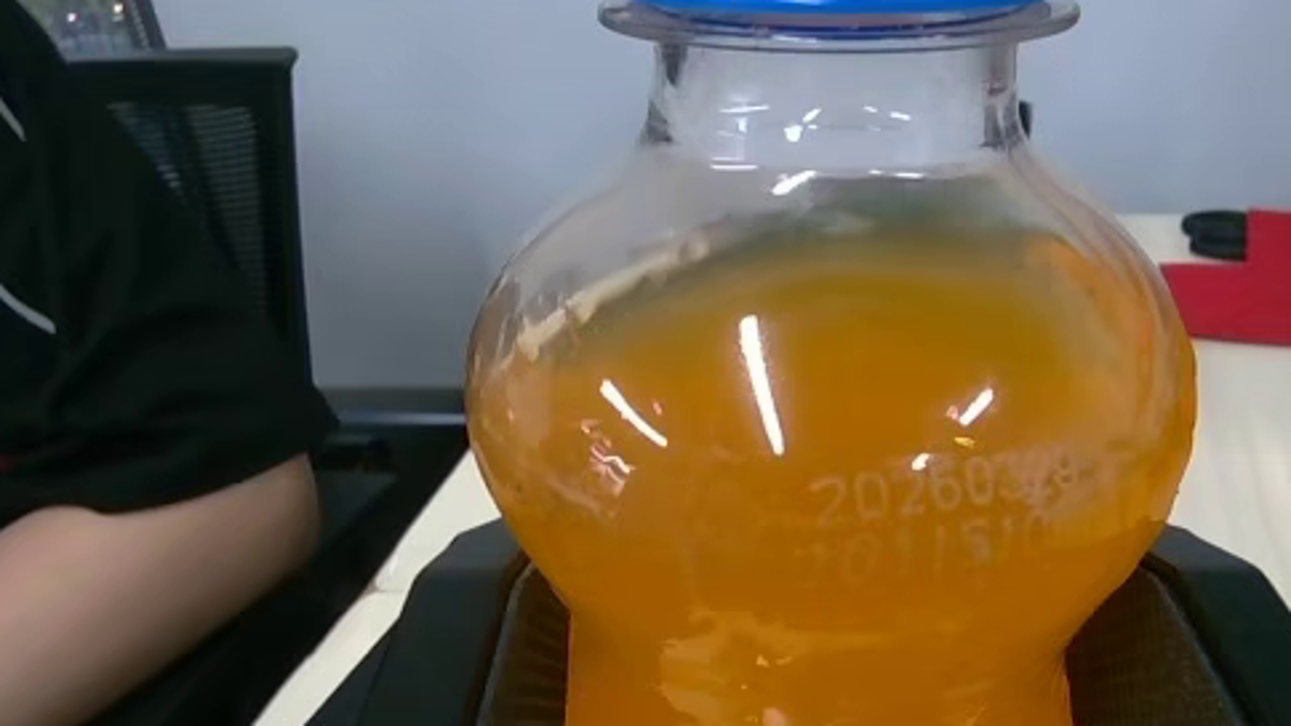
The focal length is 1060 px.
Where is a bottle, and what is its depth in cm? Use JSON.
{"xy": [828, 577], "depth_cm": 7.0}
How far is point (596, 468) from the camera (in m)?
0.071
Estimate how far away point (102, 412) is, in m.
0.433
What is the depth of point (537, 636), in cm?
8.0
